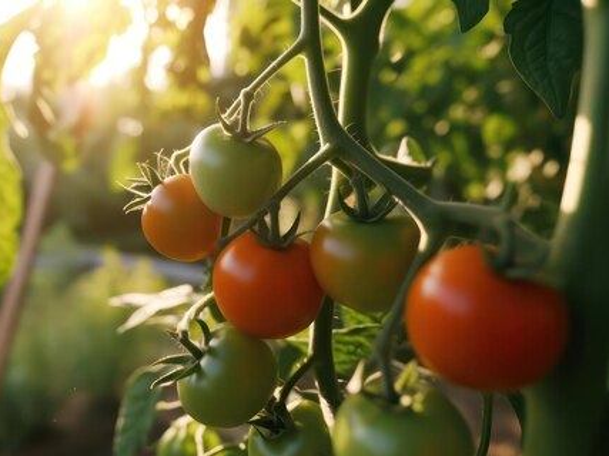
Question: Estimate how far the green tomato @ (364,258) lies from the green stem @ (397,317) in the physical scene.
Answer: around 4.6cm

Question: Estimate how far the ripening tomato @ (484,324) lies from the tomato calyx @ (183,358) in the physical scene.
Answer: around 15.1cm

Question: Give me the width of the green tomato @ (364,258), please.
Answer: around 3.6cm

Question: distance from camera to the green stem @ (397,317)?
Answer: around 26.1cm

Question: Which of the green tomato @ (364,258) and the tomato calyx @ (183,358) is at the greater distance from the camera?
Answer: the tomato calyx

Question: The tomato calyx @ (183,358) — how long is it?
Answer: around 3.2cm

